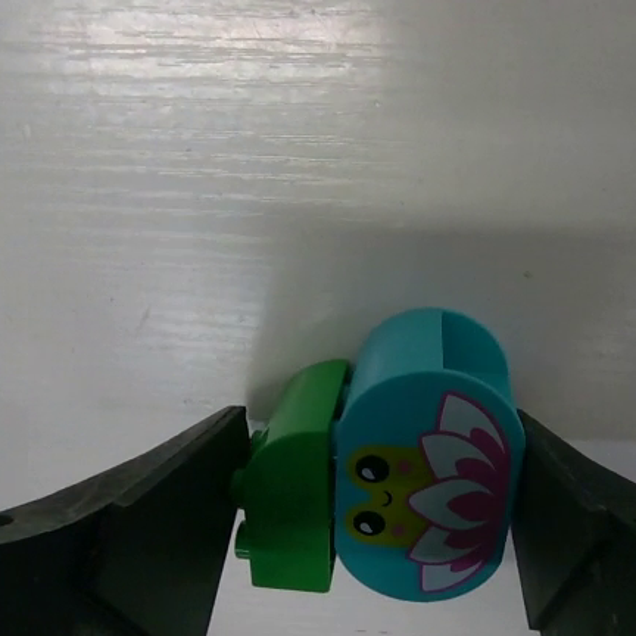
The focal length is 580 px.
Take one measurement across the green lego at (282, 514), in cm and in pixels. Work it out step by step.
Real size: about 4.7 cm
Opposite edges: (277, 588), (294, 377)
Size in the image = sqrt((294 - 277)^2 + (588 - 377)^2) = 212 px
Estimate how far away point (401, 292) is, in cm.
13.5
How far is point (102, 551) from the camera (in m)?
0.08
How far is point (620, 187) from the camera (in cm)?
12.1
